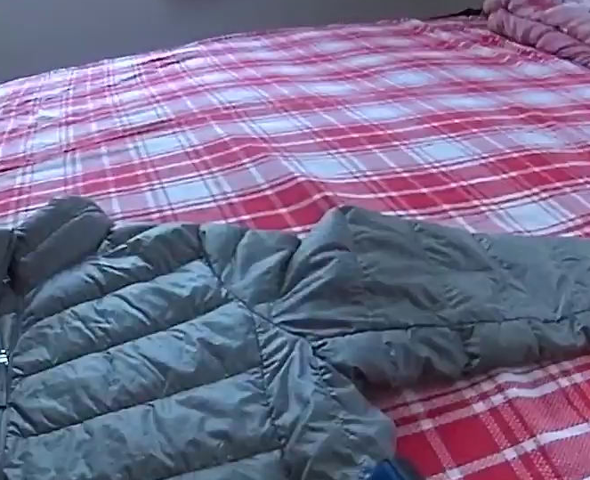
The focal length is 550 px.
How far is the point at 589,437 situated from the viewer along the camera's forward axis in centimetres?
28.1

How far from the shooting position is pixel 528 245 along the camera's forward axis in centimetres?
43.3

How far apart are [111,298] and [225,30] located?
1937 millimetres

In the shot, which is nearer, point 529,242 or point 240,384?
point 240,384

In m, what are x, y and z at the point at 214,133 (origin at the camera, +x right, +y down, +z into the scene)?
(-0.105, -0.145, 0.728)

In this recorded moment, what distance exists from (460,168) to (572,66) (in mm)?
663

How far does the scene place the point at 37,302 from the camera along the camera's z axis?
0.392m

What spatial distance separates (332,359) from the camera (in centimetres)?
31.9

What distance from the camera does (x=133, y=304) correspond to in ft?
1.241

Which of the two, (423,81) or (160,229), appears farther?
(423,81)

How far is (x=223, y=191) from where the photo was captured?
57.8 cm

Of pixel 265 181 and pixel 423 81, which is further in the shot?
pixel 423 81

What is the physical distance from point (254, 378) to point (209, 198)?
0.287 meters

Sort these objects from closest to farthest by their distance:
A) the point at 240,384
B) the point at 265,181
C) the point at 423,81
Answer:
1. the point at 240,384
2. the point at 265,181
3. the point at 423,81

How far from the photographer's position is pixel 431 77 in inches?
36.39

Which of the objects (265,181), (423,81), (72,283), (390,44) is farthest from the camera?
(390,44)

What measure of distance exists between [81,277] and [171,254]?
7.5cm

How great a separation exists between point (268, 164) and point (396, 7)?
1.917 metres

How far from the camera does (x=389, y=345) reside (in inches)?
12.92

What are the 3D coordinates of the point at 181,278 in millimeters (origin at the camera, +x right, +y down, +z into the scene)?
(-84, 29, 400)

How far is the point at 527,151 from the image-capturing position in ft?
2.078

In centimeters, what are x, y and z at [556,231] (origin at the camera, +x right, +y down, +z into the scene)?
(25.5, -1.4, 48.3)

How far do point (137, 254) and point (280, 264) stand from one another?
0.120 metres
